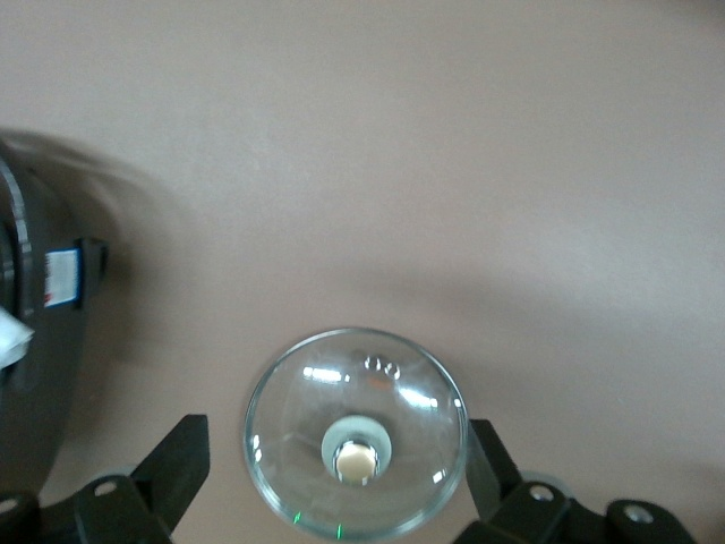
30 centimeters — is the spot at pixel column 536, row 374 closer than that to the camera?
no

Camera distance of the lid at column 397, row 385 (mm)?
~470 millimeters

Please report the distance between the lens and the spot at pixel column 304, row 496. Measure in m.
~0.482 meters

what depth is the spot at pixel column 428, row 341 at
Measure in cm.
~46.7 centimeters

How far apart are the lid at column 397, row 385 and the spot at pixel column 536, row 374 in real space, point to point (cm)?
~15.2 centimeters

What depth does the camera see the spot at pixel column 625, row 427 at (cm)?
~48.3 centimeters

